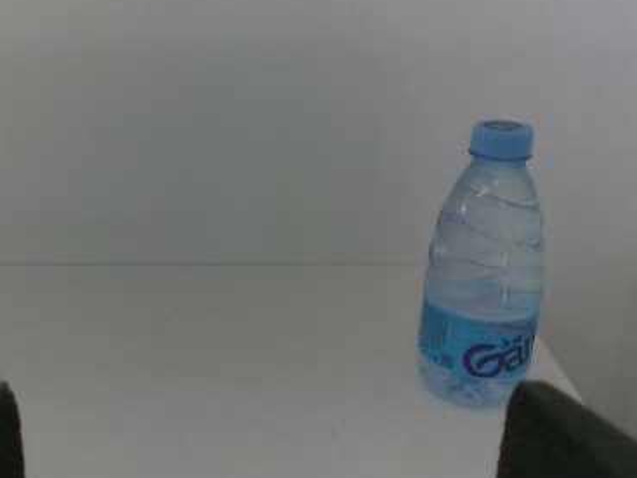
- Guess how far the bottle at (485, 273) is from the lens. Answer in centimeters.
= 43.8
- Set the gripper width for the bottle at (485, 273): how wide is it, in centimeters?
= 6.2
